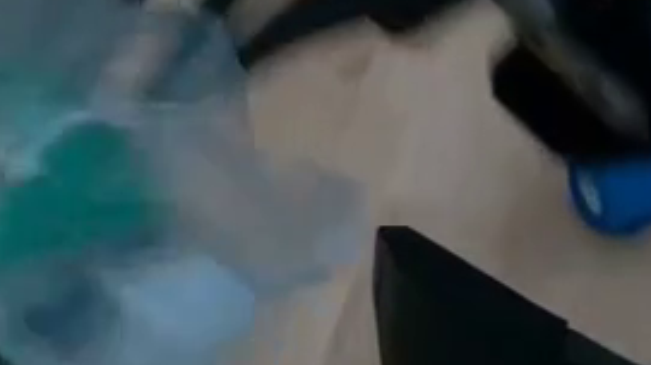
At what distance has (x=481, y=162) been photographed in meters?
0.55

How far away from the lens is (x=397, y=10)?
168mm

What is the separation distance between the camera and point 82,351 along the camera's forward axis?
0.222 feet

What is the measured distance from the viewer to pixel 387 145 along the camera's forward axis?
0.56 metres

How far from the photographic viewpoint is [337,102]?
58.5cm

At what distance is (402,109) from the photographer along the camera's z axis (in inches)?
22.87

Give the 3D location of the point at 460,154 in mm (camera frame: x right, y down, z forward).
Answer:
(88, -20, 558)

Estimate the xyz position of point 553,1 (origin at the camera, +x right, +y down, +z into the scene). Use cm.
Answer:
(4.9, -4.0, 17.9)

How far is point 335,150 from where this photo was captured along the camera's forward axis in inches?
22.11

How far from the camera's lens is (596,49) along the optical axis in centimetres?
18.7

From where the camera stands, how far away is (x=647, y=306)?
0.50 m
